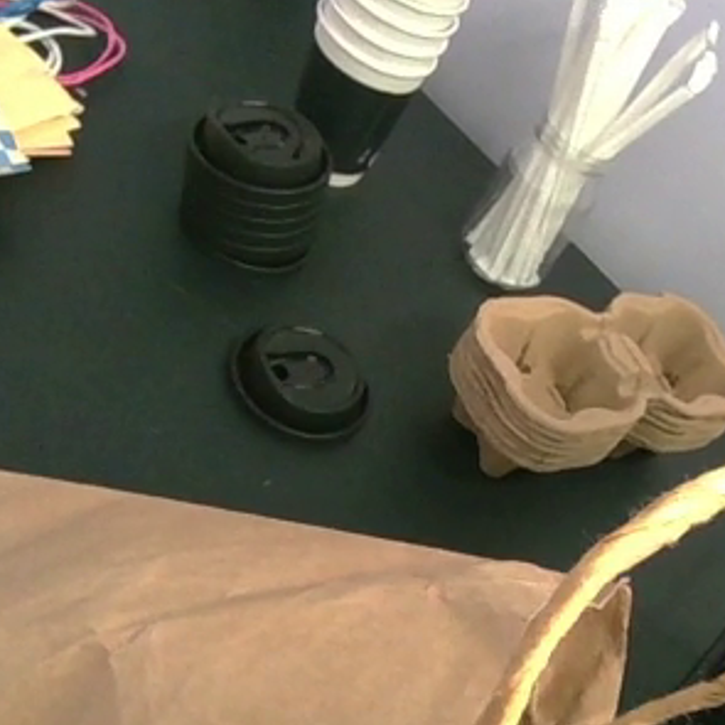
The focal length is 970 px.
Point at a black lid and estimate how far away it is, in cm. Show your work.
Location: (296, 377)
Edges: (234, 383), (364, 383)
Apparent size = 364 - 234 = 130 px
Actual size ≈ 7.8 cm
Distance from the camera = focal length * actual size / apparent size = 970 * 7.8 / 130 = 58.2 cm
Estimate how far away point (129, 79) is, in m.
0.68
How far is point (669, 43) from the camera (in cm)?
76.6
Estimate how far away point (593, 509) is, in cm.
65.3
